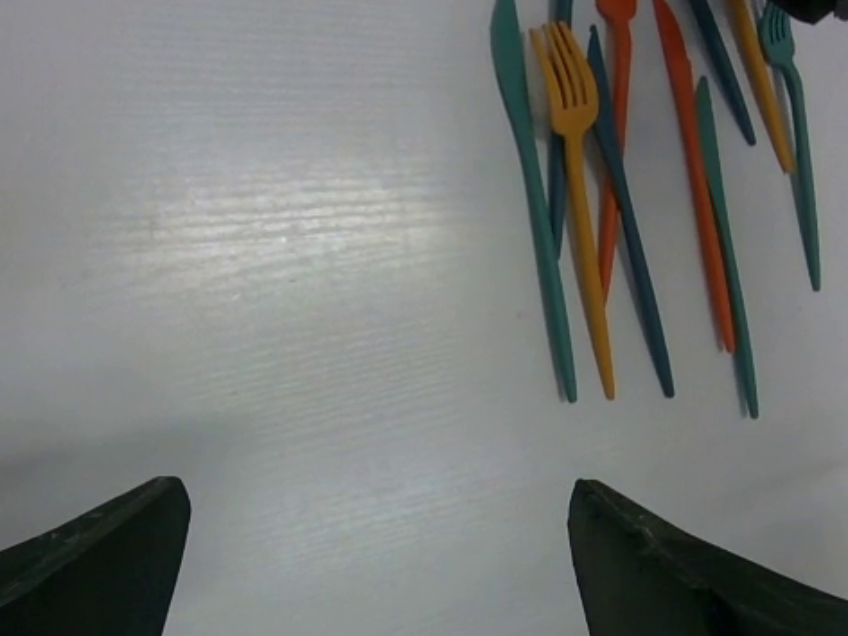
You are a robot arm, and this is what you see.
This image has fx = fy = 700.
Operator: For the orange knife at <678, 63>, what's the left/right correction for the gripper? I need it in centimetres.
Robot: Right: 14.1 cm
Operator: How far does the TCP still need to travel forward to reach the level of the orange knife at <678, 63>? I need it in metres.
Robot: 0.266 m
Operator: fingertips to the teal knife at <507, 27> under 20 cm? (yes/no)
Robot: No
